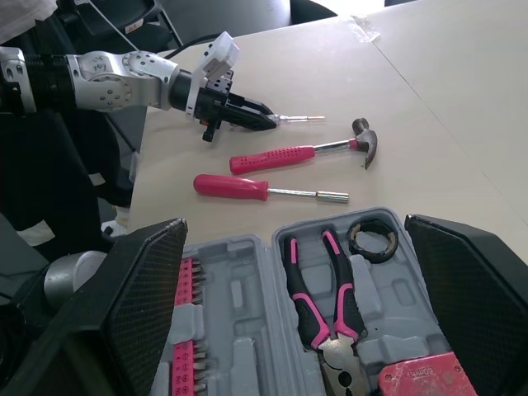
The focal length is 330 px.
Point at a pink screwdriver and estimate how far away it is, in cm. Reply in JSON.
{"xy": [208, 185], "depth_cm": 37.7}
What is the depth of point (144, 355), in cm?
6.8
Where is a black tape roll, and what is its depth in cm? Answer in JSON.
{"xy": [371, 226], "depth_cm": 30.1}
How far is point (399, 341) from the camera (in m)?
0.232
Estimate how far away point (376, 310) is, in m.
0.249
